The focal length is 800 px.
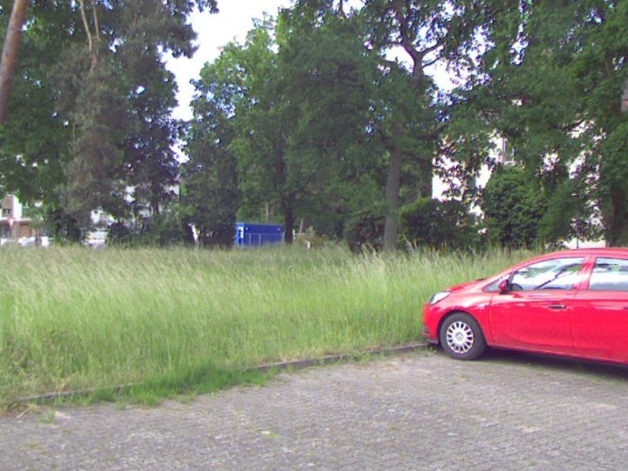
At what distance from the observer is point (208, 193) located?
183 ft

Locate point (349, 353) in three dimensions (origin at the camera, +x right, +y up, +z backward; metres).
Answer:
(0.42, -1.40, -10.04)

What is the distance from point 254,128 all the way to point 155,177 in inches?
306

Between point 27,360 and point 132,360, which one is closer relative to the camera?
point 27,360

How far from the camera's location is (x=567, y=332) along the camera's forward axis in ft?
32.0

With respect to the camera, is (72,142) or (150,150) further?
(150,150)

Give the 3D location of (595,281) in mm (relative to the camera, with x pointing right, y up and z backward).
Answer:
(3193, -508, -9713)

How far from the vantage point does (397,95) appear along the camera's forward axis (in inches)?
1180

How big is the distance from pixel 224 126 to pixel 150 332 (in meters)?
47.9

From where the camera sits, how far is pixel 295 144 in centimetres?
3355

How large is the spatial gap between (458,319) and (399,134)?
76.3 feet

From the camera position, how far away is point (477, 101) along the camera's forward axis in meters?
33.7

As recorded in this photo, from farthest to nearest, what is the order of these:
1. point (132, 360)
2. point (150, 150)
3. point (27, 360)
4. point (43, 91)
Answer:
1. point (150, 150)
2. point (43, 91)
3. point (132, 360)
4. point (27, 360)

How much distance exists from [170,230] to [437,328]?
43.3 metres

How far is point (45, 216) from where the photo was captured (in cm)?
5543

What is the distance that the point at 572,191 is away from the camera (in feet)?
131

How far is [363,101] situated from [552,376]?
2716 centimetres

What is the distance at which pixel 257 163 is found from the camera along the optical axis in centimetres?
6213

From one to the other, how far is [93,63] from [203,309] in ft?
53.0

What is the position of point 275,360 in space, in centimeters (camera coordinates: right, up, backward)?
(-45, -137, -912)

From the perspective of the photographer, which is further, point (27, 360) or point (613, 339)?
point (613, 339)

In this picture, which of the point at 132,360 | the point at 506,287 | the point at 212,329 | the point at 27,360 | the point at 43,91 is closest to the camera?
the point at 27,360

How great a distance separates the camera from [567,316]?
31.9ft
